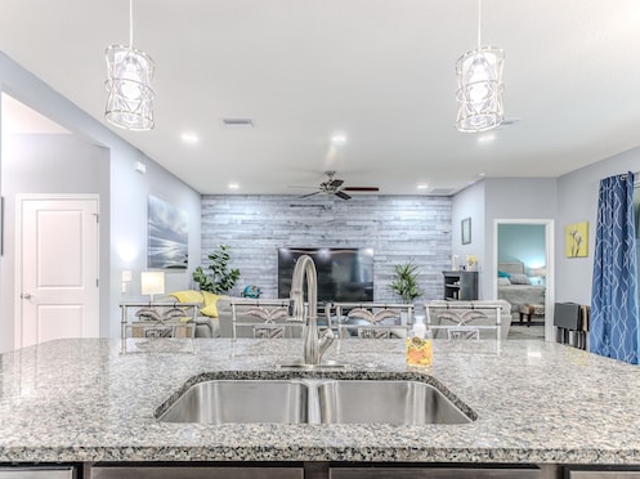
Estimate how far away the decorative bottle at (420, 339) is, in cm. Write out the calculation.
Opposite edges: (419, 315), (419, 368)
Physical size ≈ 16.2 cm
Size in pixels = 368 - 315 = 53 px
Focal length ≈ 420 px
Distance = focal length * physical size / size in pixels = 420 * 16.2 / 53 = 128.4 cm
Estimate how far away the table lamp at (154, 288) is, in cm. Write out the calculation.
Opposite edges: (152, 271), (152, 301)
Physical size ≈ 34.5 cm
Size in pixels = 301 - 271 = 30 px
Distance = focal length * physical size / size in pixels = 420 * 34.5 / 30 = 483.0 cm
